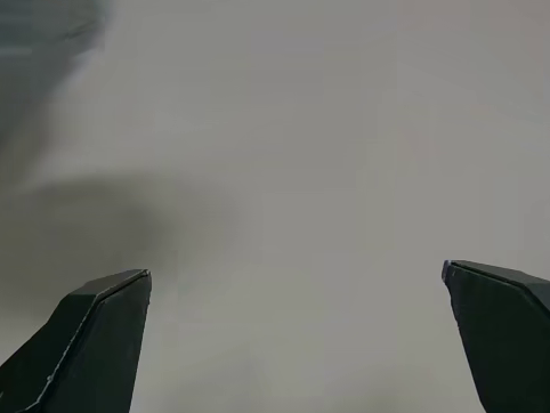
* **range to point 27,363:** 6.0 cm
* **distance from point 27,363 to point 69,322:** 0.9 cm
* **point 90,289 distance from viewpoint:** 8.0 cm
* **estimated depth of point 79,329:** 6.6 cm
* **est. distance point 33,374 to point 90,289:** 2.4 cm
* **dist point 79,329 to point 530,333:** 7.1 cm
* **lens-to-point 33,374 distance:** 5.8 cm
* **estimated depth of point 530,333:** 7.3 cm
